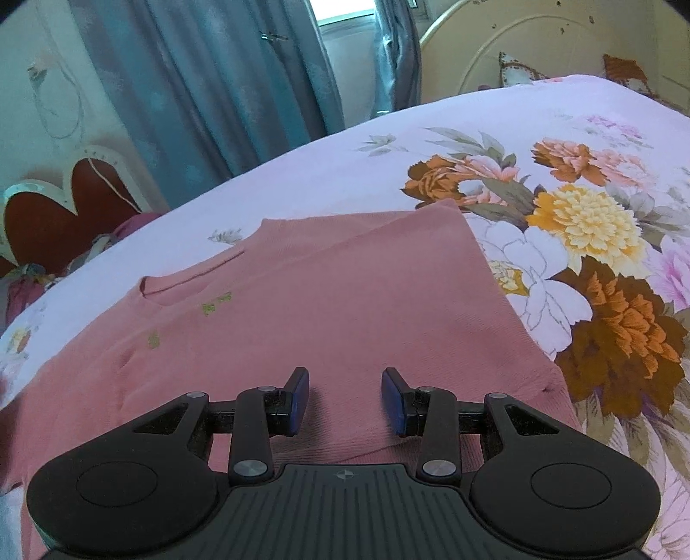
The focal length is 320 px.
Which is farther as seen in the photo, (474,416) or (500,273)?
(500,273)

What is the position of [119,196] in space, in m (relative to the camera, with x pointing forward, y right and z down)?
(1.208, -1.059, -0.487)

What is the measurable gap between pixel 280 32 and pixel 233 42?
0.177 metres

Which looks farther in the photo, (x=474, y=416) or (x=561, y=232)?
(x=561, y=232)

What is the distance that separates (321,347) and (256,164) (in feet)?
4.087

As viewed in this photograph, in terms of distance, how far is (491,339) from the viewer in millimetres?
182

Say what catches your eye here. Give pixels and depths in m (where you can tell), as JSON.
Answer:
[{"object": "floral bedsheet", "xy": [560, 129], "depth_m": 0.331}, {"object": "bright window", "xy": [340, 8]}, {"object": "red heart-shaped headboard", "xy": [64, 215]}, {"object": "cream headboard", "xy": [538, 47]}]

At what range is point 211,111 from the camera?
103.1cm

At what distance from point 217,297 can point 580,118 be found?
0.562m

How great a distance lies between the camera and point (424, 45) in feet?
3.182

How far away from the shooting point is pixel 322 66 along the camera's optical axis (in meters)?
0.947

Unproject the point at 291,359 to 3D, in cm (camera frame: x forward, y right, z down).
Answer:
(21.3, -3.5, 4.0)

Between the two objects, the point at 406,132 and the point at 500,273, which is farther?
the point at 406,132

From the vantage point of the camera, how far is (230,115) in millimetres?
1077

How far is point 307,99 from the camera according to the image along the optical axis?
105.7 cm

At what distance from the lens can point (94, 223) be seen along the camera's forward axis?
1.232 metres

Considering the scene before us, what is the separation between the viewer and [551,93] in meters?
0.419

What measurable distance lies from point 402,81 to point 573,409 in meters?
1.259
